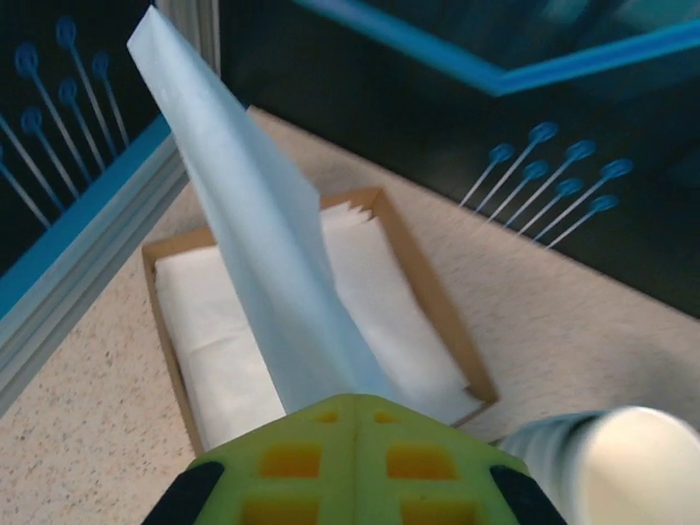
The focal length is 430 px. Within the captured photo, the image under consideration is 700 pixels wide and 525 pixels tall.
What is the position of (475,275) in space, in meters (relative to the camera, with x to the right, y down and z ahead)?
(0.130, 0.014, 0.440)

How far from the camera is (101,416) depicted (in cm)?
30.8

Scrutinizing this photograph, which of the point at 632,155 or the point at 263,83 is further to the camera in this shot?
the point at 263,83

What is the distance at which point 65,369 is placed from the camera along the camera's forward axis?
317mm

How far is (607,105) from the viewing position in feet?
1.101

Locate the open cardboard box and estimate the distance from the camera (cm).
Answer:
(438,317), 37.4 cm

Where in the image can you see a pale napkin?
(246, 230)

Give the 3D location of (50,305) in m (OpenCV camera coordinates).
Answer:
(-0.239, 0.035, 0.337)

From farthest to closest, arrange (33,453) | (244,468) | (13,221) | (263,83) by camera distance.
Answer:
1. (263,83)
2. (13,221)
3. (33,453)
4. (244,468)

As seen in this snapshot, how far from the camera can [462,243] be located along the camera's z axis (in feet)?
1.493

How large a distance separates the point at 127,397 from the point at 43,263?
0.468 feet

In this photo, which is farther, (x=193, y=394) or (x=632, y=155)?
(x=632, y=155)

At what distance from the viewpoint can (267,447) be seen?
68mm

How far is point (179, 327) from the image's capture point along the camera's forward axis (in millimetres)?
328

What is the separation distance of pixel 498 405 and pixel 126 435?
0.305 m

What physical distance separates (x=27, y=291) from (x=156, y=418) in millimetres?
151

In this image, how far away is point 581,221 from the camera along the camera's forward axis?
434 mm

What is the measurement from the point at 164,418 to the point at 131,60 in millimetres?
307

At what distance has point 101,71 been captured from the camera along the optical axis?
0.347 meters
